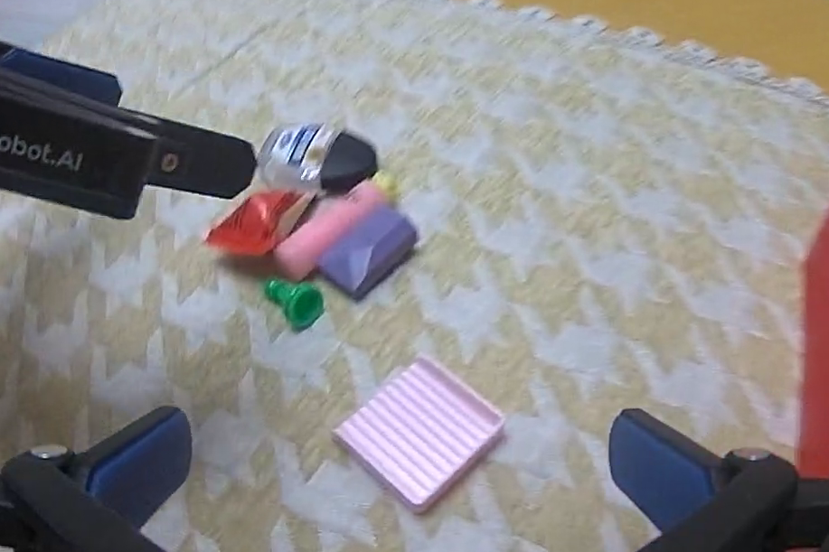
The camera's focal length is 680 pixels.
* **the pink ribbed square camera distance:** 22 cm
